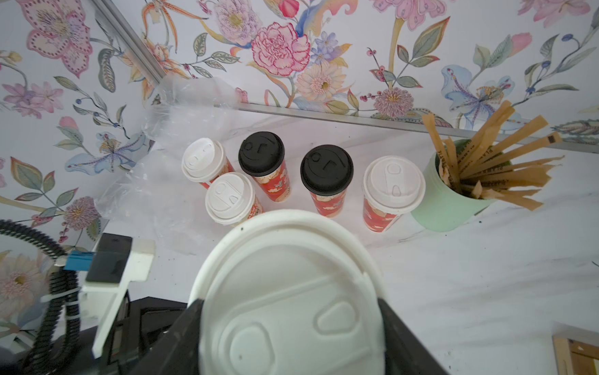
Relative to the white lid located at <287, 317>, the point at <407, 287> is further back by 36.6 cm.
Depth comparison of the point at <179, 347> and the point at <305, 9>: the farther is the point at <305, 9>.
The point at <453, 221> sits 42.9 cm from the camera.
